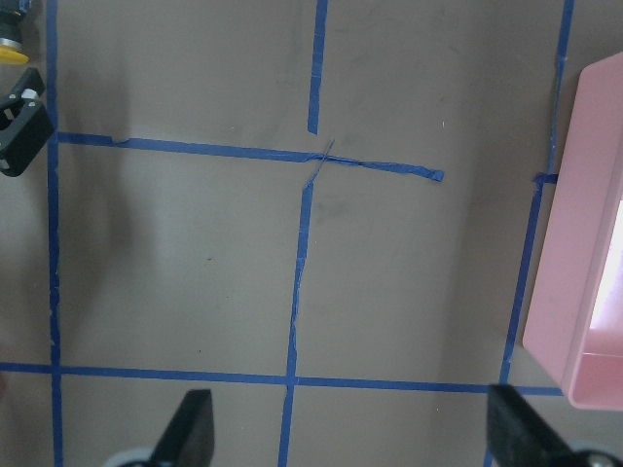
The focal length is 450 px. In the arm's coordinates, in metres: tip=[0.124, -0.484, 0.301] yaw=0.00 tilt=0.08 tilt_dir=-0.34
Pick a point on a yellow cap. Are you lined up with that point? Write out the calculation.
Yellow cap: pixel (12, 55)
Spot straight below the gripper: (305, 253)
Error right in the picture ≈ -0.247 m
Error up in the picture ≈ 0.186 m
Picture right, in the arm's axes = (cos(yaw), sin(yaw)) = (cos(0.00), sin(0.00)) = (1.000, 0.000)
Picture up, in the arm's axes = (-sin(yaw), cos(yaw)) = (0.000, 1.000)
Move = error right × picture right + error up × picture up = -0.247 × (1.000, 0.000) + 0.186 × (0.000, 1.000) = (-0.247, 0.186) m
Target = tip + move = (0.124, -0.484) + (-0.247, 0.186) = (-0.123, -0.298) m
Distance to move = √((-0.247)² + 0.186²) = 0.309 m
Lined up (within 0.02 m)? 0.309 ≥ 0.02, so no
